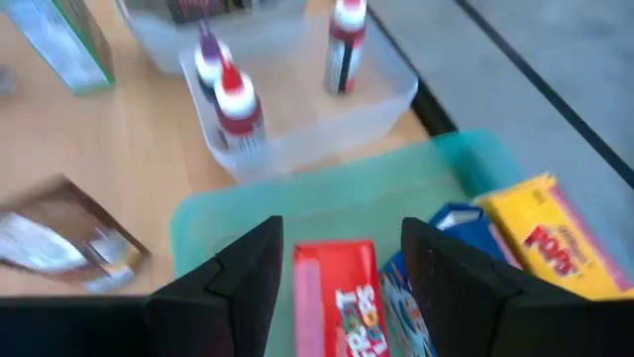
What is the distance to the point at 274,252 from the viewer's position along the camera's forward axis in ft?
0.297

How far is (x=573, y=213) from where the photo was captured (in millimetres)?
160

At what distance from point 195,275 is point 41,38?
33.4 centimetres

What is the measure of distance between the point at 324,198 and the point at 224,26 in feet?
0.665

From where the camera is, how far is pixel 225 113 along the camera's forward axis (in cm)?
23.3

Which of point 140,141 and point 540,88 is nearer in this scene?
point 140,141

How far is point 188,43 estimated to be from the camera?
1.063 ft

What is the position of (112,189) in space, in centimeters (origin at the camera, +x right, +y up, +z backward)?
(-18.6, -1.3, -29.3)

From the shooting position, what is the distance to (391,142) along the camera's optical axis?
32.8cm

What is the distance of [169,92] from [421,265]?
34.0cm

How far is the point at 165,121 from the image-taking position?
13.01 inches

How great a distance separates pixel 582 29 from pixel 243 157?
7.502ft

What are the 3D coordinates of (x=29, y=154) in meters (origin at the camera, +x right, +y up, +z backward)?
(-0.276, 0.021, -0.307)

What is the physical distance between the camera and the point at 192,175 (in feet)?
0.994

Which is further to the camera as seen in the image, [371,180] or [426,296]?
[371,180]

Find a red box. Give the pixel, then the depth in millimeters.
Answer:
[342, 298], 137 millimeters

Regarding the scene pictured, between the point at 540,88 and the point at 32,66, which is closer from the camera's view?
the point at 32,66

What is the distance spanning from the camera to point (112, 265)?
0.231m
